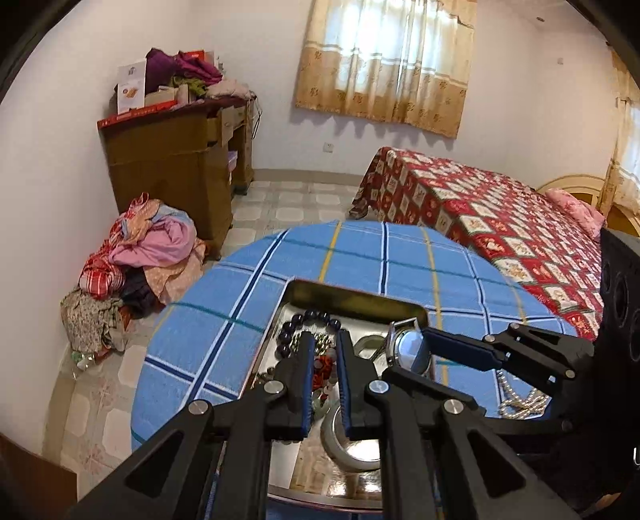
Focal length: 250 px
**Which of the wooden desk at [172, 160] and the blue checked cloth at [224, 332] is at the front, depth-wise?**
the blue checked cloth

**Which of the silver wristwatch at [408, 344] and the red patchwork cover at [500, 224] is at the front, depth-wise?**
the silver wristwatch

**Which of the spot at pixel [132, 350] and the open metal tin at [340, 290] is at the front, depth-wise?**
the open metal tin at [340, 290]

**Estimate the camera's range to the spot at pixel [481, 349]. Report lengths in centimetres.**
11.8 centimetres

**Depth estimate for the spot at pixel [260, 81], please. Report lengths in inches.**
58.2 inches

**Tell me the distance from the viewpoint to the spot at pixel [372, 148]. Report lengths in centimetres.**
197.7 centimetres

